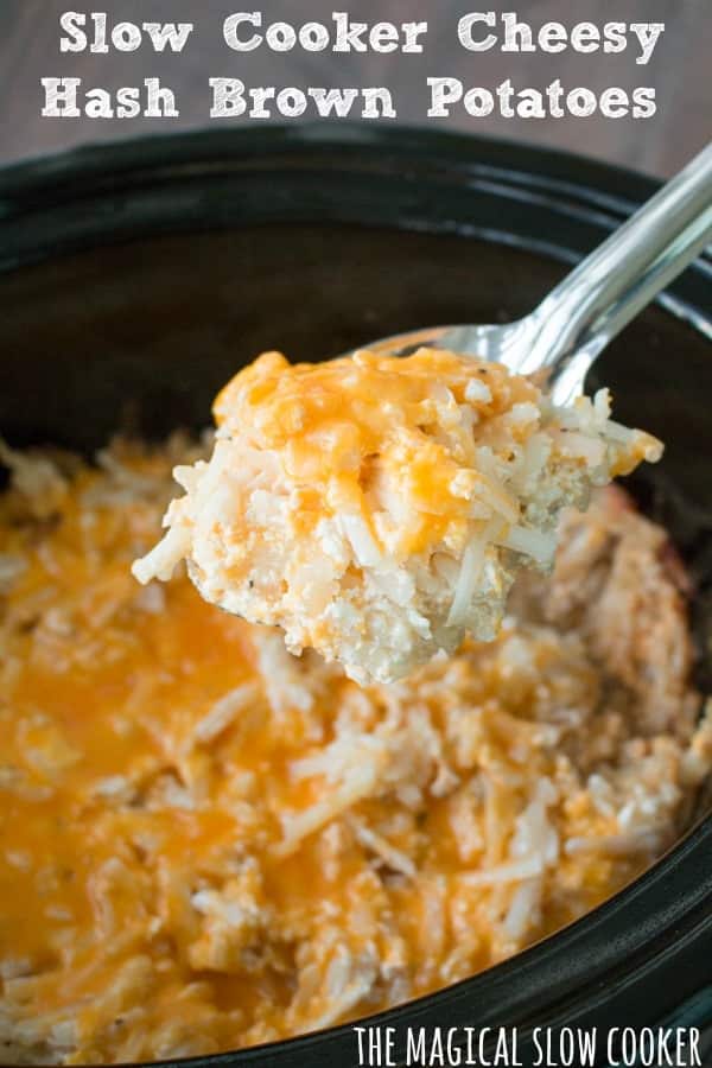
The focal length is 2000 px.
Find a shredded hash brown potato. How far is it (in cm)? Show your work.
Position in the image: (383, 501)
Opposite edges: (134, 565), (658, 444)
Size in pixels = √((658 − 134)² + (565 − 444)²) = 538 px
Physical size ≈ 9.5 cm
Depth = focal length × physical size / size in pixels = 2000 × 9.5 / 538 = 35.3 cm
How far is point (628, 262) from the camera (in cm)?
38.9
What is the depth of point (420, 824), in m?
0.43
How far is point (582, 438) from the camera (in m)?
0.36
